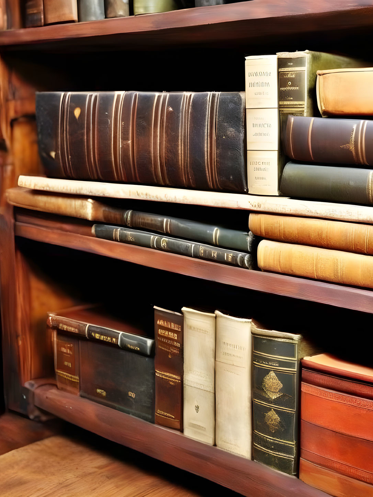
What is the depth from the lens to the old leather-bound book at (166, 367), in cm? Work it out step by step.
Edges: (168, 310), (169, 427)
True size across the line of sight ≈ 23.8 cm
Apparent size = √((169 - 168)² + (427 - 310)²) = 117 px
Focal length ≈ 620 px
Depth = focal length × true size / apparent size = 620 × 23.8 / 117 = 126.1 cm
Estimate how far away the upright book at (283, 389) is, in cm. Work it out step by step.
Edges: (283, 331), (283, 472)
True size across the line of sight ≈ 24.7 cm
Apparent size = 472 - 331 = 141 px
Depth = focal length × true size / apparent size = 620 × 24.7 / 141 = 108.6 cm
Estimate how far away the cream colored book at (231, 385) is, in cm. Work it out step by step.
Edges: (233, 317), (233, 453)
True size across the line of sight ≈ 25.3 cm
Apparent size = 453 - 317 = 136 px
Depth = focal length × true size / apparent size = 620 × 25.3 / 136 = 115.3 cm
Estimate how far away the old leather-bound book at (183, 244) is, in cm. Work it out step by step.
Edges: (92, 228), (253, 262)
True size across the line of sight ≈ 31.7 cm
Apparent size = √((253 - 92)² + (262 - 228)²) = 165 px
Depth = focal length × true size / apparent size = 620 × 31.7 / 165 = 119.1 cm
